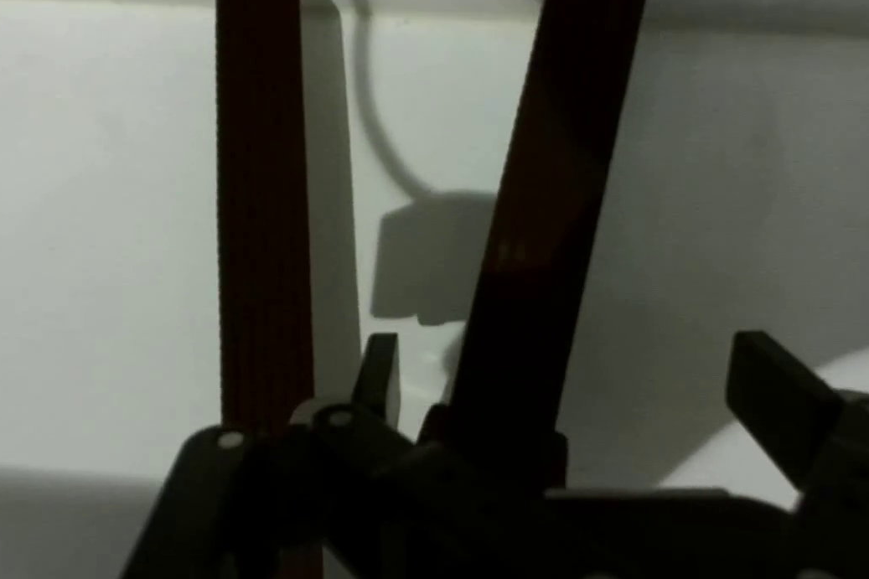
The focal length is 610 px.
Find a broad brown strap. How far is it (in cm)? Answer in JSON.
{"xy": [263, 214], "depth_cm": 16.8}
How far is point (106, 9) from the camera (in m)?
0.22
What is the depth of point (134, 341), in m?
0.20
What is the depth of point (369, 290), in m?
0.20
